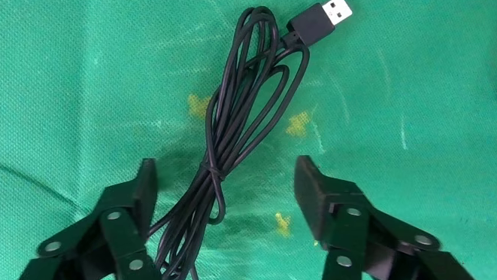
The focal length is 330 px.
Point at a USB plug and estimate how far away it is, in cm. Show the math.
Location: (310, 25)
Endpoints: (285, 43), (346, 3)
Span in the image = √((346 − 285)² + (43 − 3)²) = 73 px
Real span ≈ 3.7 cm
Distance = focal length × real span / span in the image = 330 × 3.7 / 73 = 16.7 cm
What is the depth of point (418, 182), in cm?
21.0
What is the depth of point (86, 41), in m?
0.150
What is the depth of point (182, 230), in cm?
16.5
